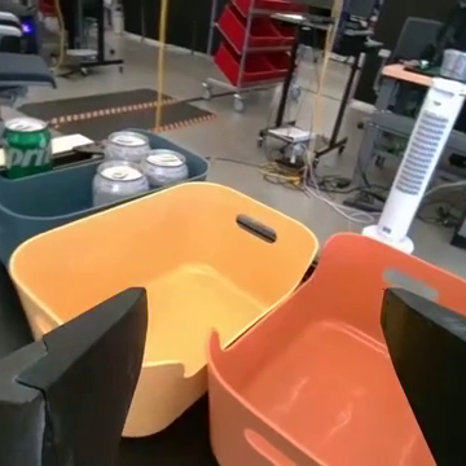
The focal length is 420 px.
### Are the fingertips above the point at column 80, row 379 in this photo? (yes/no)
yes

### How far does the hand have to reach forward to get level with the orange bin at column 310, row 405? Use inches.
8.8 in

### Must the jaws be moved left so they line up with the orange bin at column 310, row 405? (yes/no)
no

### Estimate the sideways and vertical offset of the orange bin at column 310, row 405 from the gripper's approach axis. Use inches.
right: 2.7 in, down: 9.4 in

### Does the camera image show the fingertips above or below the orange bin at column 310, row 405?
above

